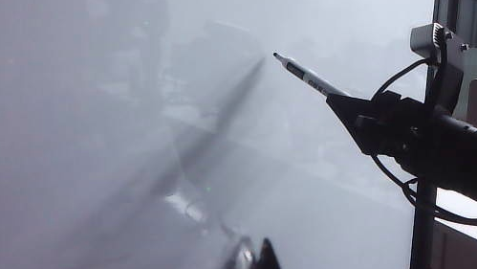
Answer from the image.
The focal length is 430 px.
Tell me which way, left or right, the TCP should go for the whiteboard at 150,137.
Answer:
left
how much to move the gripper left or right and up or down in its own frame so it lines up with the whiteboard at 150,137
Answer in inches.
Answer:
5.3 left, then 6.8 down
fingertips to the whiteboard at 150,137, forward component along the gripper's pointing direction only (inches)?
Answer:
10.9
